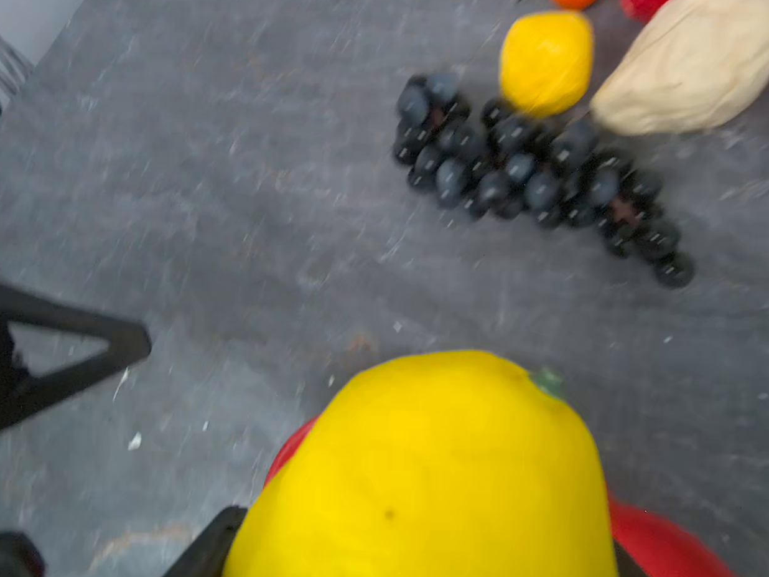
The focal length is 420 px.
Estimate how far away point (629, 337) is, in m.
0.229
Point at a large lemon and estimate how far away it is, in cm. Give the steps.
Position in the image: (549, 41)
Edges: (500, 64), (592, 64)
Apparent size = 592 − 500 = 92 px
Real size ≈ 5.2 cm
Distance from the camera = focal length × real size / apparent size = 420 × 5.2 / 92 = 23.7 cm
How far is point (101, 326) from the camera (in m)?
0.168
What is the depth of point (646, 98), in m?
0.227
